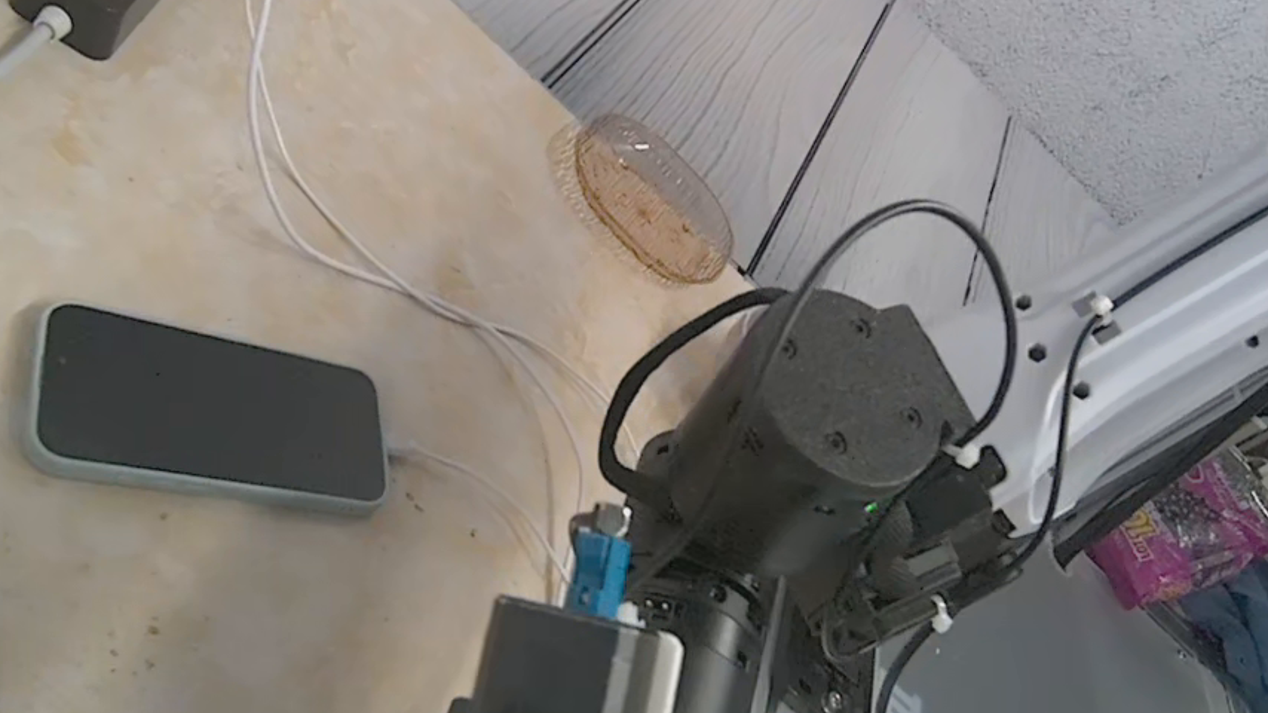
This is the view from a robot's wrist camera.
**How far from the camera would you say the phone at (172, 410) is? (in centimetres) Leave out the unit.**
40.6

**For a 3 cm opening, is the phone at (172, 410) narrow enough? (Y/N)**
N

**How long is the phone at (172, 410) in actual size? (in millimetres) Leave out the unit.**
145

